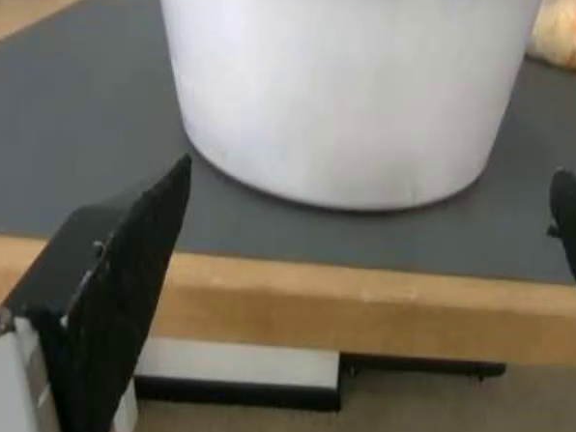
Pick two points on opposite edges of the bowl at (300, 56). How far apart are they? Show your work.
Real span ≈ 17.0 cm
Opposite edges: (169, 49), (518, 69)
Apparent span = √((518 - 169)² + (69 - 49)²) = 350 px
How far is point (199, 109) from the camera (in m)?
0.23
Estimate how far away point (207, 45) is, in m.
0.20
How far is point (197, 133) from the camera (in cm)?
24.1
